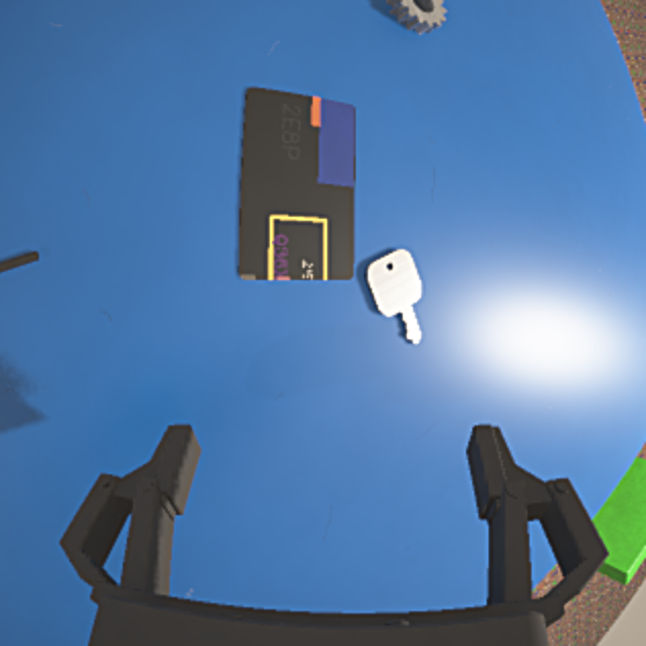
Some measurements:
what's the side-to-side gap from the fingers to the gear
46 mm right.
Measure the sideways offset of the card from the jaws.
Approximately 18 mm left.
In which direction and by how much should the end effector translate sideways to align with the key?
Something like 27 mm right.
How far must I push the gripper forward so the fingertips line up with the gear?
Roughly 184 mm ahead of the tips.
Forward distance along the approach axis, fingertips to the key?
I'd say 93 mm.
